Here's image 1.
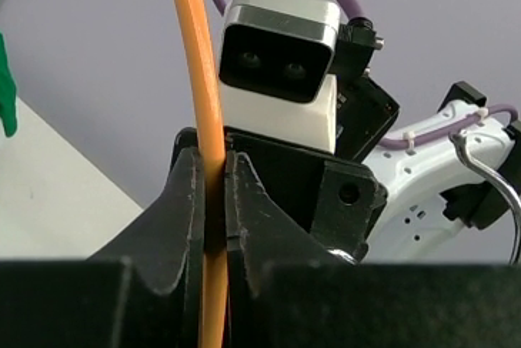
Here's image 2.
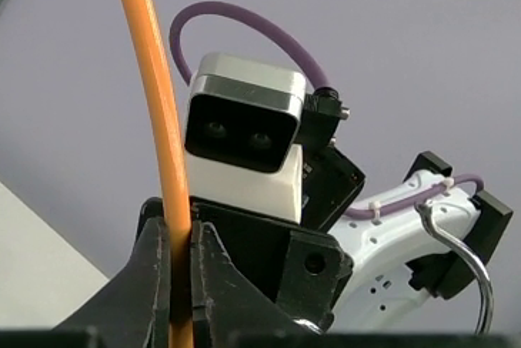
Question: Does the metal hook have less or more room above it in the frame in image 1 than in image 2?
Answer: less

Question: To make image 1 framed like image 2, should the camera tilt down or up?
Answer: up

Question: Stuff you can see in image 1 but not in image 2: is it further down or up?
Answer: down

